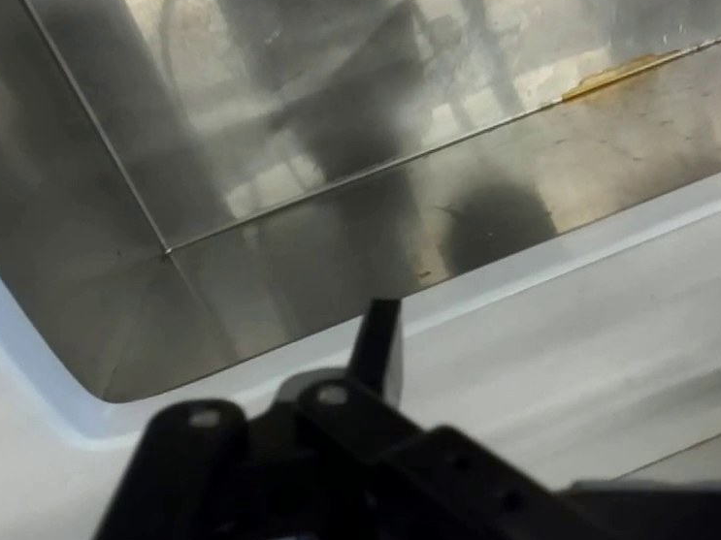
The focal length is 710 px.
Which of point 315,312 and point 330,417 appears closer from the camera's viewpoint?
point 330,417

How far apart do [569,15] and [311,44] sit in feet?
0.428

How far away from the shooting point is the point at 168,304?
0.315 m

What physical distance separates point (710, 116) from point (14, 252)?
0.843 ft

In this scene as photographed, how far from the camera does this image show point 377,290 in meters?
0.251

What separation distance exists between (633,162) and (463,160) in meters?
0.095

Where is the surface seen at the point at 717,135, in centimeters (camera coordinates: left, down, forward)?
(-13.6, -5.2, 25.5)

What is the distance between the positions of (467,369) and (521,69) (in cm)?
19.4

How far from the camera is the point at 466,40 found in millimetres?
348

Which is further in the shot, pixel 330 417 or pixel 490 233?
pixel 490 233

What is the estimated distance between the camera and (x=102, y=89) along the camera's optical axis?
0.345 meters

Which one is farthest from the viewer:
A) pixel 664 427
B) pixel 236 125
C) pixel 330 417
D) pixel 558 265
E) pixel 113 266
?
pixel 236 125

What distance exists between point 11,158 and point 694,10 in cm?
32.1

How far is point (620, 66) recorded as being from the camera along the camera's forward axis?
358 millimetres

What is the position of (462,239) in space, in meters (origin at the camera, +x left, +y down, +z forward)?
(-0.038, -0.011, 0.259)

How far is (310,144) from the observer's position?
36.2cm

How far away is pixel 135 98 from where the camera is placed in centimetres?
34.8

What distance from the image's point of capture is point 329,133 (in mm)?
360

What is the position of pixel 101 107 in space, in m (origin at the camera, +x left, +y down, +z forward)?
(0.119, -0.076, 0.348)

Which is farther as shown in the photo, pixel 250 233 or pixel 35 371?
pixel 250 233

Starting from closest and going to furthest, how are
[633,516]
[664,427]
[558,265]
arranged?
[633,516]
[558,265]
[664,427]

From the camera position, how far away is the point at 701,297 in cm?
22.2

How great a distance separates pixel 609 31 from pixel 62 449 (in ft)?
1.000
